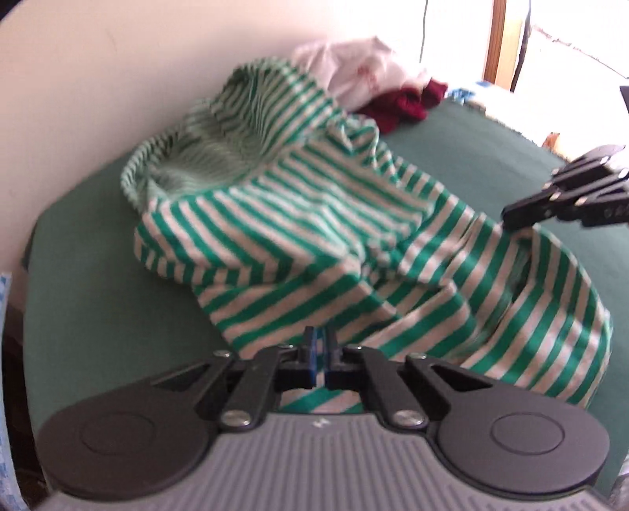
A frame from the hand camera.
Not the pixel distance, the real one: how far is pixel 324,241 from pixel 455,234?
Approximately 117 millimeters.
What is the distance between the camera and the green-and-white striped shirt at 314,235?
About 211 millimeters from the camera.
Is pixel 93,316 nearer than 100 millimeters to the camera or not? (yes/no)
no
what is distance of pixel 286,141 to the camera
It's about 322 millimeters away.
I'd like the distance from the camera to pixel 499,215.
The camera is 270 millimeters from pixel 499,215.
